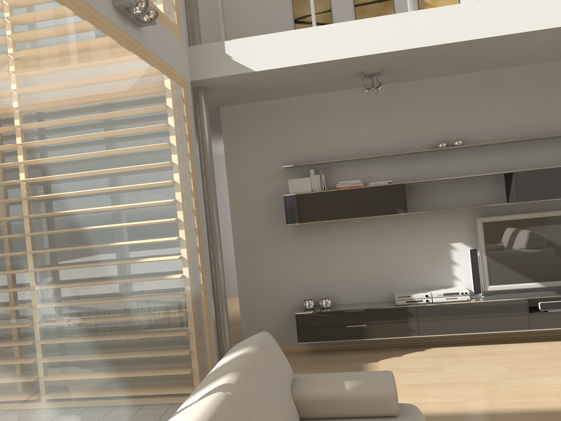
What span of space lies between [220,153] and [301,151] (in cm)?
411

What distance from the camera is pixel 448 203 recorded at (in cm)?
497

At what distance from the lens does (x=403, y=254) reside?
5.04 meters

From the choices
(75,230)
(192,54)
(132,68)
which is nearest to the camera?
(75,230)

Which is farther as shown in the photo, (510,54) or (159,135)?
(510,54)

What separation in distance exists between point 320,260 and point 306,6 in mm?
2697

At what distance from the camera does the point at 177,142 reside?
12.4ft

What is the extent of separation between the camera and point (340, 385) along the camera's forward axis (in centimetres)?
249

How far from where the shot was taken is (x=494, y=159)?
489 centimetres

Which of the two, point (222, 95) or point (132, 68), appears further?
point (222, 95)

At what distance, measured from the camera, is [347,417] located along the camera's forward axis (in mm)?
2420

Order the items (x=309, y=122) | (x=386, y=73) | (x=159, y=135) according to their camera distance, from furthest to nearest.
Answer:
(x=309, y=122)
(x=386, y=73)
(x=159, y=135)

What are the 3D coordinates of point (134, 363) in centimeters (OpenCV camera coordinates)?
(-82, 87, 276)

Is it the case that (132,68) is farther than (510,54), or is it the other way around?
(510,54)

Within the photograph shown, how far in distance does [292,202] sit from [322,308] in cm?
114

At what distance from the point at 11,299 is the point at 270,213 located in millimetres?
3542

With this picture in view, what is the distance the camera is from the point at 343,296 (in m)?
5.14

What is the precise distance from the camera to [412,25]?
3.94 meters

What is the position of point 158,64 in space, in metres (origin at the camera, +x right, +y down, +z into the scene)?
(-0.89, -1.07, 3.55)

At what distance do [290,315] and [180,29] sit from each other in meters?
3.03

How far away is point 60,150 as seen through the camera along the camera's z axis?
225 centimetres

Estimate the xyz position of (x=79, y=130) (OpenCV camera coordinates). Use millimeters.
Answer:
(-1002, -398, 2427)

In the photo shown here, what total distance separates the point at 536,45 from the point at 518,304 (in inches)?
92.0
